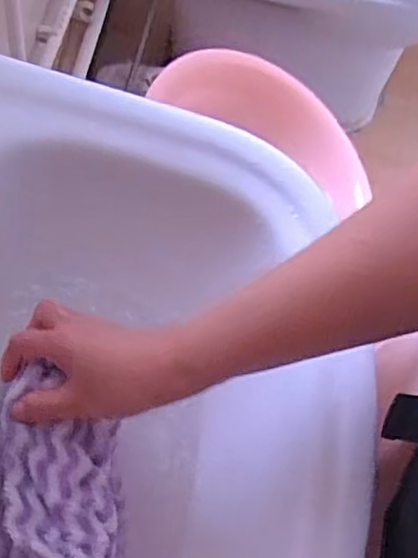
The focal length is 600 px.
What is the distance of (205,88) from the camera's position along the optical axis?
91.9 centimetres

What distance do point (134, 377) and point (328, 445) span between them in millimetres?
174

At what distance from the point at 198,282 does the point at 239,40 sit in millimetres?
1019

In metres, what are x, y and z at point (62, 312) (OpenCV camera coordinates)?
(-0.100, 0.023, 0.405)

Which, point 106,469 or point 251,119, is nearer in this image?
point 106,469

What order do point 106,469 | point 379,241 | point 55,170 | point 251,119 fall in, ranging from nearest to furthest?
point 379,241
point 106,469
point 55,170
point 251,119

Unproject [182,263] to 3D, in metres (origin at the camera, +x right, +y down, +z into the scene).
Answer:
(-0.023, -0.009, 0.493)

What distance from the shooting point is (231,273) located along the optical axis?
0.495 meters

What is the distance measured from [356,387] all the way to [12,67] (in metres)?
0.332

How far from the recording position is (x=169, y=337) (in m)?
0.354

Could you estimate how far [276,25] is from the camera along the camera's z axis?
53.61 inches

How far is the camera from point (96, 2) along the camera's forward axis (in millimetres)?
1219

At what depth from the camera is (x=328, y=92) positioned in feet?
5.004

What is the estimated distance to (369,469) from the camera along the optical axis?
1.445ft

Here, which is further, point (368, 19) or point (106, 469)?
point (368, 19)

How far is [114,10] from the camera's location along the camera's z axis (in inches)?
49.91

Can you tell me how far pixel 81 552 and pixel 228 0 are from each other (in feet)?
3.832

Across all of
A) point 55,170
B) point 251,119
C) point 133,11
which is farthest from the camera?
point 133,11

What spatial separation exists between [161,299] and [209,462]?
0.451 ft

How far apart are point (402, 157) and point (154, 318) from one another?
158.3cm

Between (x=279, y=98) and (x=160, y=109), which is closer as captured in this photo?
(x=160, y=109)

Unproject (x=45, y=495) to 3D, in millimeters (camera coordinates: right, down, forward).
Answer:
(-108, 143, 370)

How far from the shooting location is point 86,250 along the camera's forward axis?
48.0 centimetres
